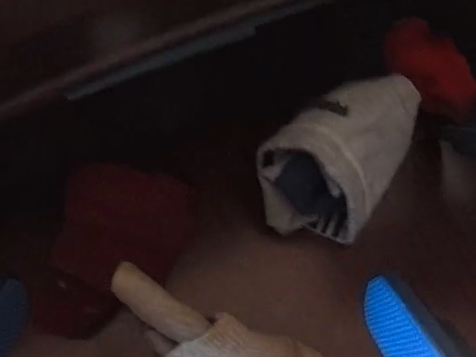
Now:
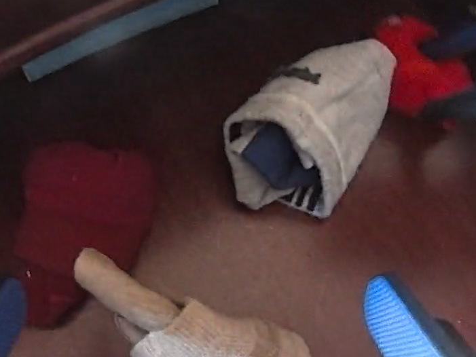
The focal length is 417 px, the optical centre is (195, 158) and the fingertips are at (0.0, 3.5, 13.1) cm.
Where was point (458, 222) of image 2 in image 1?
[474, 252]
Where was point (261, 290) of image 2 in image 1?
[285, 311]
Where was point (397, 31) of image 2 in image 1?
[422, 69]
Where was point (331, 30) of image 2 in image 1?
[362, 67]
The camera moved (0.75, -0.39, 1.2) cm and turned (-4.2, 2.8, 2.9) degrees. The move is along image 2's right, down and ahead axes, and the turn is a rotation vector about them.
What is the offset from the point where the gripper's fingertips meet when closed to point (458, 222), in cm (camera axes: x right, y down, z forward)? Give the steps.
Match in image 1: (474, 252)
Lens distortion: too large to triangulate
Estimated depth ≈ 21.4 cm
Right of the camera ≈ 15.9 cm
Down from the camera ≈ 3.9 cm
Offset = (right, down, depth) - fingertips = (15.9, 3.9, 21.4) - (0.0, 3.5, 13.1) = (15.9, 0.4, 8.3) cm
Is that point where the fingertips would close? no
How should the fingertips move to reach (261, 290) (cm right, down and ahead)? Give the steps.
Match in image 1: (285, 311)
Lens distortion: too large to triangulate
Estimated depth ≈ 19.6 cm
Right of the camera ≈ 3.2 cm
Down from the camera ≈ 6.5 cm
Offset = (right, down, depth) - fingertips = (3.2, 6.5, 19.6) - (0.0, 3.5, 13.1) = (3.2, 3.0, 6.5) cm
Is that point where the fingertips would close? no
